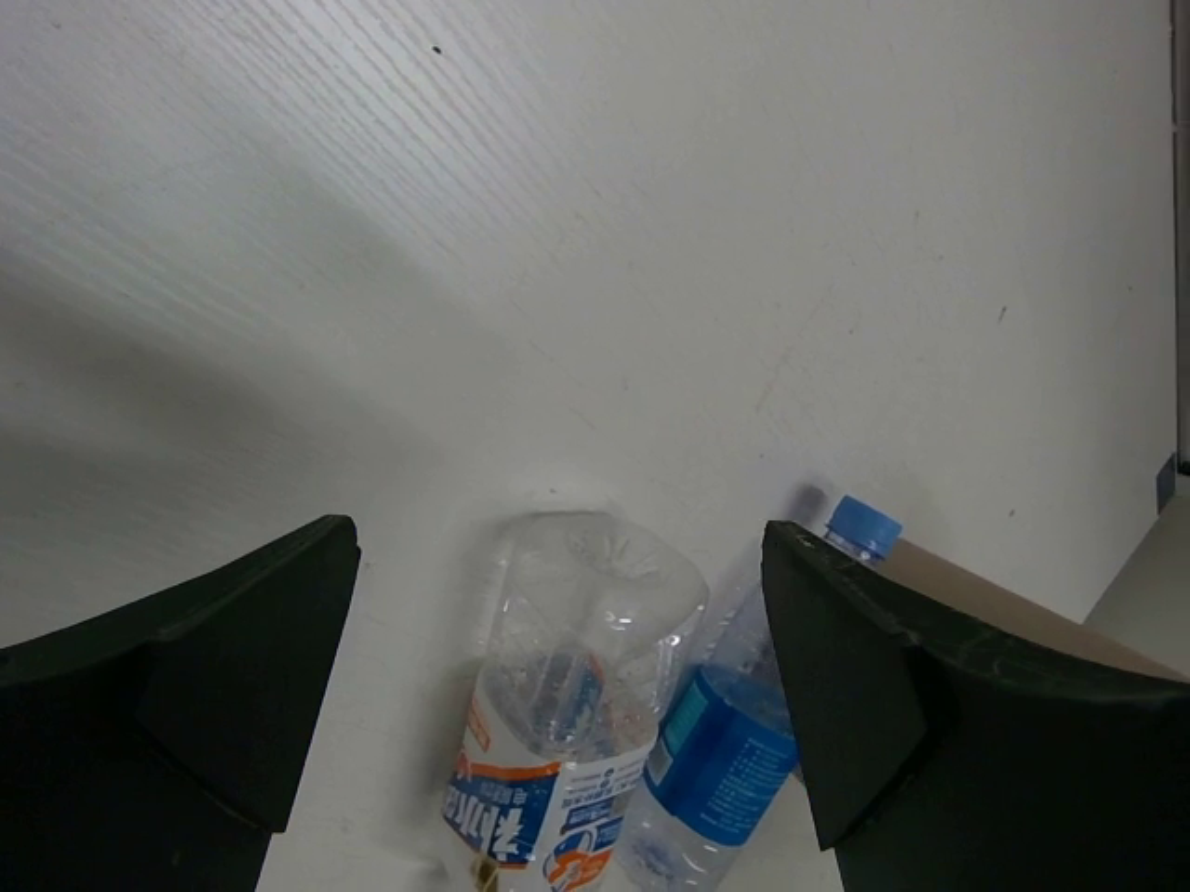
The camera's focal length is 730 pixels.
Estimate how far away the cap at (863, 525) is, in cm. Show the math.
Actual size ~ 3.0 cm
Edge pixels: (836, 511), (893, 542)
Size in pixels = sqrt((893 - 836)**2 + (542 - 511)**2) = 65 px
Depth = focal length * actual size / size in pixels = 730 * 3.0 / 65 = 33.7 cm
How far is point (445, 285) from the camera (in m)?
0.221
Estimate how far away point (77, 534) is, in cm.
19.0
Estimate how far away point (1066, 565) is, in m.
0.694
